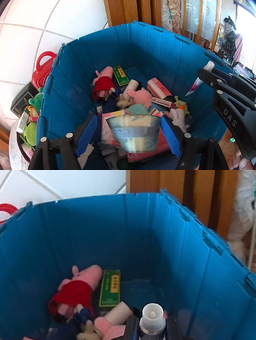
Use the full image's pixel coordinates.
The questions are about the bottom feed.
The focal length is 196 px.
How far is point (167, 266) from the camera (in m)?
0.447
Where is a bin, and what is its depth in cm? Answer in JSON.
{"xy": [234, 283], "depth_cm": 20.5}
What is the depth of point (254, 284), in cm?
17.5
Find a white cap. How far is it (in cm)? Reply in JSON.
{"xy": [153, 324], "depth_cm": 11.0}
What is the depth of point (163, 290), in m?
0.485
